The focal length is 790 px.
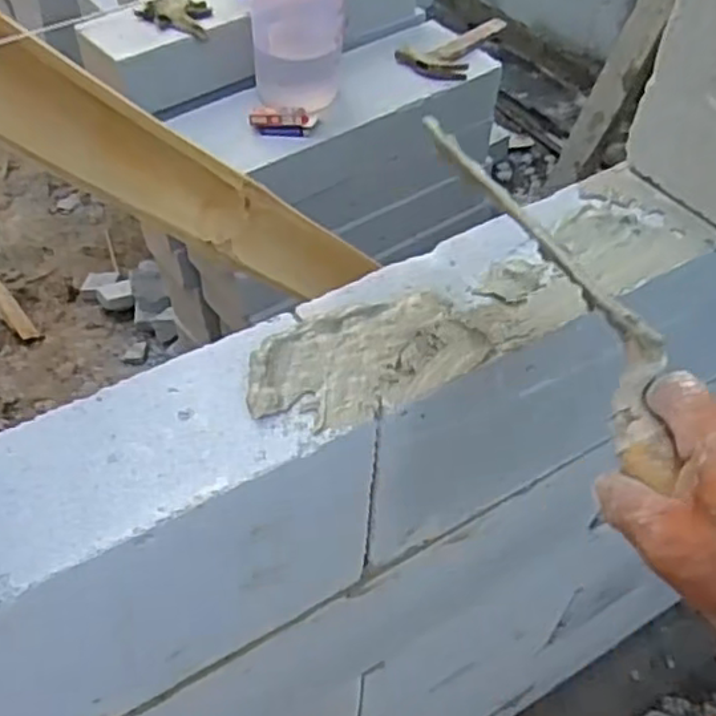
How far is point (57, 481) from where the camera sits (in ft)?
1.305

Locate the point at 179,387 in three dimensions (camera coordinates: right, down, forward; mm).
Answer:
(-102, 17, 443)

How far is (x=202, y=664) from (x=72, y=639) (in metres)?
0.120

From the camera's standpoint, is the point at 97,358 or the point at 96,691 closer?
the point at 96,691

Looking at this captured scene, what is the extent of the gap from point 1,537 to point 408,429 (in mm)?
231

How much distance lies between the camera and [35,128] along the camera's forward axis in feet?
1.590

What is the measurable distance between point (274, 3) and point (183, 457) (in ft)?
3.519

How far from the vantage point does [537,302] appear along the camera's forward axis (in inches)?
19.52

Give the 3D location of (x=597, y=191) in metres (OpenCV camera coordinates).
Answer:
(0.165, -0.114, 0.573)

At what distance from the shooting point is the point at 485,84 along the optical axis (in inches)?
58.11

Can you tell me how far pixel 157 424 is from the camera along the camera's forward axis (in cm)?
42.4

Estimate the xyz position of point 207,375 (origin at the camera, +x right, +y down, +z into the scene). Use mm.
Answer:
(-87, 10, 450)

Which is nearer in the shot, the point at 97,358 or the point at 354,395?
the point at 354,395

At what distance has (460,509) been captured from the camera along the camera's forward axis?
608 mm

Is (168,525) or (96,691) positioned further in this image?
(96,691)

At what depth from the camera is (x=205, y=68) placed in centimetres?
135.8

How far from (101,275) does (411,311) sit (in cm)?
208.0

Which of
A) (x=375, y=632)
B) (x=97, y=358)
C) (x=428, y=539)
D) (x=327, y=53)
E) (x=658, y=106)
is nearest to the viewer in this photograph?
(x=658, y=106)

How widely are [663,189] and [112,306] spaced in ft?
6.392

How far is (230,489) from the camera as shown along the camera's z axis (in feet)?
1.318

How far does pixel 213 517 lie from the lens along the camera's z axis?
405 mm

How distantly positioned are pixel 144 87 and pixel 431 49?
20.08 inches

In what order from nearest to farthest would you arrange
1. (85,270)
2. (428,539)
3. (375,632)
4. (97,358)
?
(428,539) → (375,632) → (97,358) → (85,270)
